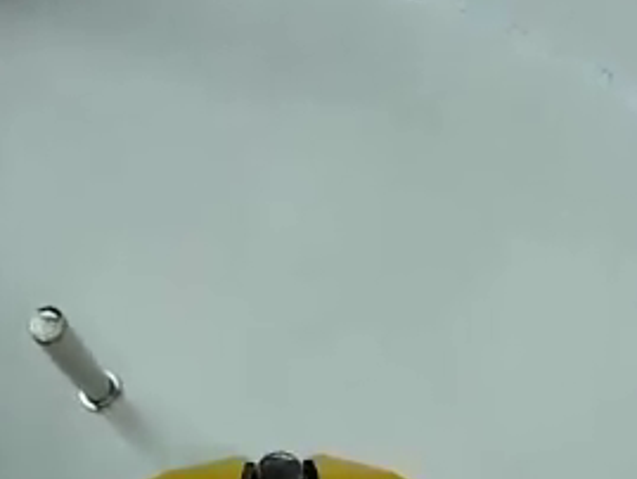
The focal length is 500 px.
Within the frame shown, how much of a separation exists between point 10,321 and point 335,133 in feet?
0.629

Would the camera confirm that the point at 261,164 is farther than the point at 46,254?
Yes

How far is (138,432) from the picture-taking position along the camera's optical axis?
16.5 centimetres

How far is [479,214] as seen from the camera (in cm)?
24.7

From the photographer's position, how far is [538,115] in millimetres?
310

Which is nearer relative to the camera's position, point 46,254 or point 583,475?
point 583,475

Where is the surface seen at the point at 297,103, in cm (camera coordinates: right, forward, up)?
(-1.2, 29.0, 8.0)

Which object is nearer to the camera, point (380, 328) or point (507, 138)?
point (380, 328)

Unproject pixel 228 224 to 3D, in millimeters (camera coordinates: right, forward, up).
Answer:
(-41, 229, 7)

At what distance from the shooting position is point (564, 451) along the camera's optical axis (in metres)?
0.173

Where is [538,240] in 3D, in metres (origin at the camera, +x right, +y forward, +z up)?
(0.113, 0.240, 0.000)

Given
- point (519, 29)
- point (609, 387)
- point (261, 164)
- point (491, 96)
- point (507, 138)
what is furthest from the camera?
point (519, 29)

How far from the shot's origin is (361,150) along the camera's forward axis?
0.268 m

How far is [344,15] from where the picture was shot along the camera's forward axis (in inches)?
14.50

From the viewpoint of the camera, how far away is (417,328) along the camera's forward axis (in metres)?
0.204

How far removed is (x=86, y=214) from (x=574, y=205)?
26.0 cm

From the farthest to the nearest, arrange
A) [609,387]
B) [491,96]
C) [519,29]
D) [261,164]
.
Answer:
[519,29]
[491,96]
[261,164]
[609,387]

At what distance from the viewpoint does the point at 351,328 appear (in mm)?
201

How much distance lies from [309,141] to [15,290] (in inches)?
6.61

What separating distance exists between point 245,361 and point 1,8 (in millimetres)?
416

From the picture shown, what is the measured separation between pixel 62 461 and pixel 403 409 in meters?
0.129

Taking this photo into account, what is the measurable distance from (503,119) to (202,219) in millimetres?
199

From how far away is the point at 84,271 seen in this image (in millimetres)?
205
